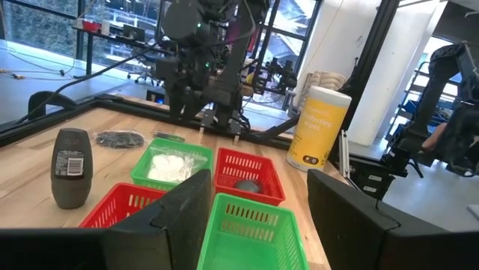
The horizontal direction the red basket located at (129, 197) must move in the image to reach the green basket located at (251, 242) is right.
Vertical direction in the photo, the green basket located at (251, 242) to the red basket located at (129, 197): up.
